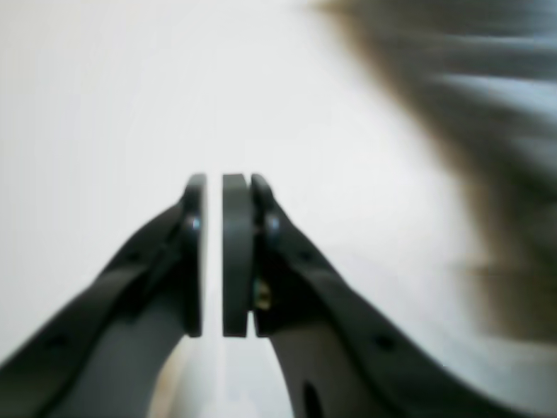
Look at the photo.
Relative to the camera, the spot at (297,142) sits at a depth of 7.9 inches.
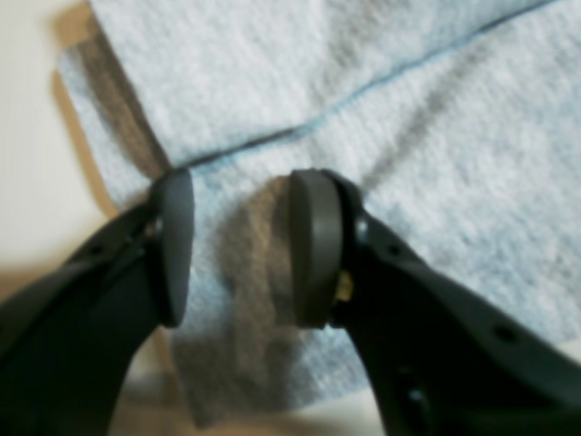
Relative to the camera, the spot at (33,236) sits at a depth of 4.7 inches.
